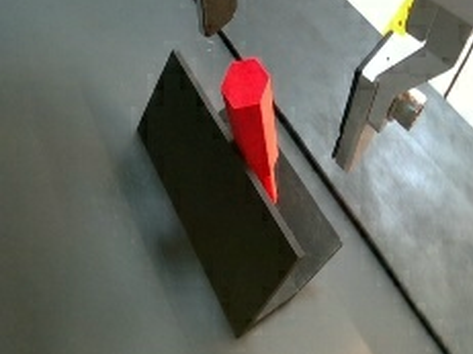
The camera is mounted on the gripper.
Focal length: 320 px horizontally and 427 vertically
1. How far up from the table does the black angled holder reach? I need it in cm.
4.8
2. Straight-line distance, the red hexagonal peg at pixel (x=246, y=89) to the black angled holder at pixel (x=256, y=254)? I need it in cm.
6.0
